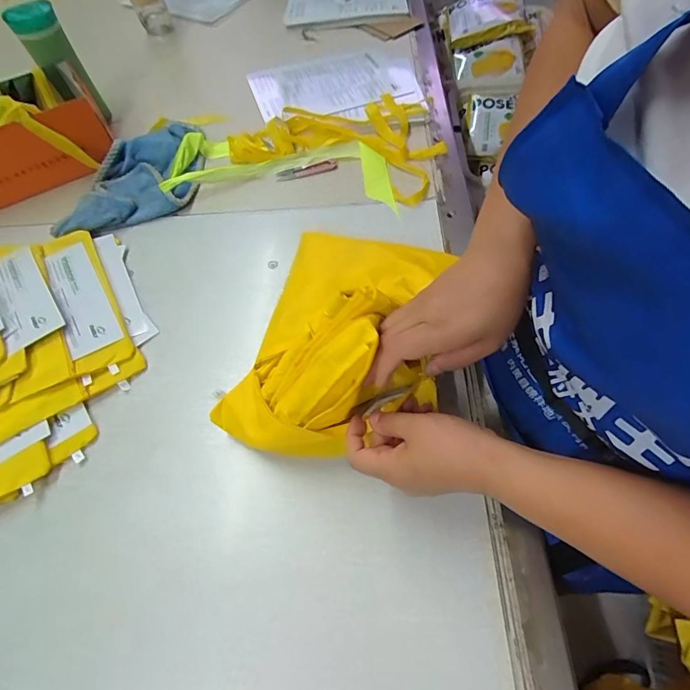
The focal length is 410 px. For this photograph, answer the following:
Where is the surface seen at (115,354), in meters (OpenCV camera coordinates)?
(-0.289, 0.012, 0.511)

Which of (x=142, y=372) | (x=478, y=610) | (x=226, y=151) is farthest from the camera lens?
(x=226, y=151)

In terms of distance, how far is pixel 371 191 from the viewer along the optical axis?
0.66 meters

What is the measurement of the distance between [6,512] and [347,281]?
0.45 meters

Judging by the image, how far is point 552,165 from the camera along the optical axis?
19.8 centimetres

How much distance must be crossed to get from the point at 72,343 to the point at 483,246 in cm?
50.2

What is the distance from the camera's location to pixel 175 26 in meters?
1.05

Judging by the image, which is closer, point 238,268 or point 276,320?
point 276,320

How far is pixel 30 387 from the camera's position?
0.48 m

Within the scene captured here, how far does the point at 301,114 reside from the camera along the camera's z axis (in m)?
0.73

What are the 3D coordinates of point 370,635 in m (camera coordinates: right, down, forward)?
(0.023, 0.258, 0.360)

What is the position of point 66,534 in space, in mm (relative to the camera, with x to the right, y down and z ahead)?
(-287, 195, 418)

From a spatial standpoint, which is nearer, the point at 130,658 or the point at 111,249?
the point at 130,658

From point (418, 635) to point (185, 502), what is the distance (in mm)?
260

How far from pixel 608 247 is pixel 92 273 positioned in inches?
24.86

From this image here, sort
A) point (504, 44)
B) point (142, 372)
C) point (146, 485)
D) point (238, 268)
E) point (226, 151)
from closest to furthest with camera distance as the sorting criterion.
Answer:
point (146, 485) → point (142, 372) → point (238, 268) → point (226, 151) → point (504, 44)

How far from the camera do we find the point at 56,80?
2.308ft

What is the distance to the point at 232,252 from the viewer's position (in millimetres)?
606

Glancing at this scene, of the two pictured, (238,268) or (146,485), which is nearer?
(146,485)

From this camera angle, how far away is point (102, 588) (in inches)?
15.49

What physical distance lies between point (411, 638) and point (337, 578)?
3.15 inches

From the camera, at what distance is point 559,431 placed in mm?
328

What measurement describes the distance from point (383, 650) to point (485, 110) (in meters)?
1.75
